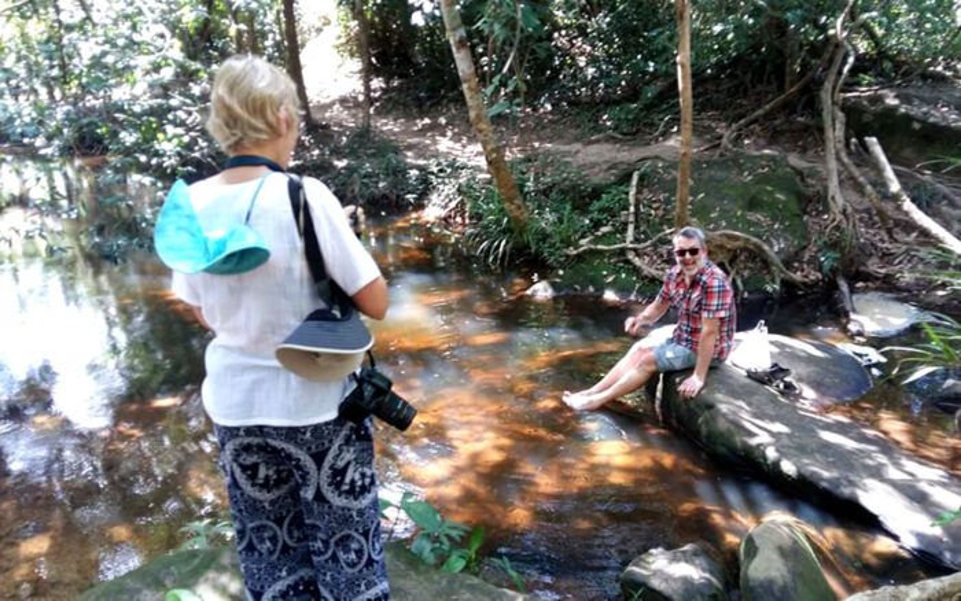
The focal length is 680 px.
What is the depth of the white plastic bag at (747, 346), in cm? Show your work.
Edges: (759, 320), (759, 371)
True span ≈ 34.2 cm
Apparent span = 371 − 320 = 51 px
Distance from the camera = focal length × true span / apparent span = 680 × 34.2 / 51 = 456.0 cm
